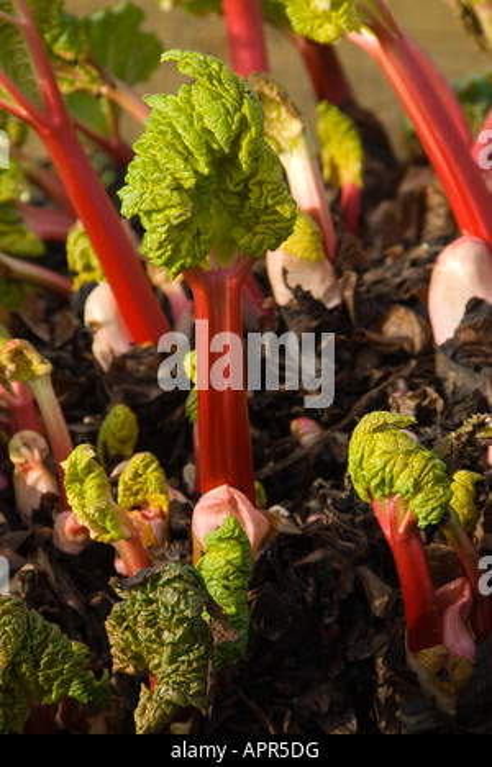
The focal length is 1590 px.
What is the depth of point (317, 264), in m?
0.70
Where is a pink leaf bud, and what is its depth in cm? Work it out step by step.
Location: (30, 472)
Opposite edges: (27, 430), (30, 518)
Apparent span = √((30 − 27)² + (518 − 430)²) = 88 px
Physical span ≈ 3.6 cm
Distance = focal length × physical span / apparent span = 1590 × 3.6 / 88 = 65.0 cm
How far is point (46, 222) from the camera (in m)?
0.80
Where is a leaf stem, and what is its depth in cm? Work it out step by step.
Location: (228, 400)
Opposite edges: (215, 269), (232, 485)
Apparent span = √((232 − 215)² + (485 − 269)²) = 217 px
Physical span ≈ 8.1 cm
Distance = focal length × physical span / apparent span = 1590 × 8.1 / 217 = 59.4 cm
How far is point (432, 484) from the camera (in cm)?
54.3
